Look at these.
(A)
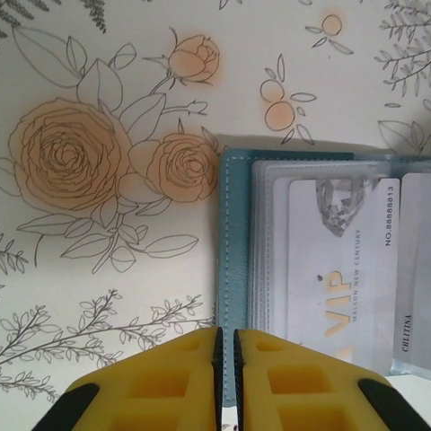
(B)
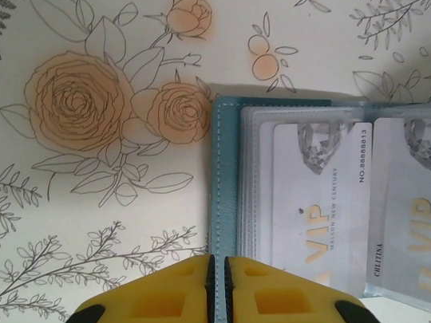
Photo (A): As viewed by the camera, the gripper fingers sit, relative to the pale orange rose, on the right.
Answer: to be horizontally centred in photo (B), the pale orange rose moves right.
